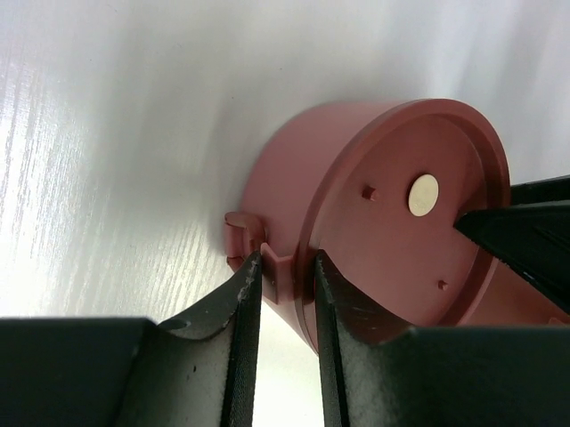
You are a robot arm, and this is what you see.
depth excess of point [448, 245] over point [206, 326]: 4.8 inches
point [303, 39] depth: 7.3 inches
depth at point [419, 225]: 7.0 inches
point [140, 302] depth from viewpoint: 6.9 inches
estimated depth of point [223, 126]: 6.9 inches
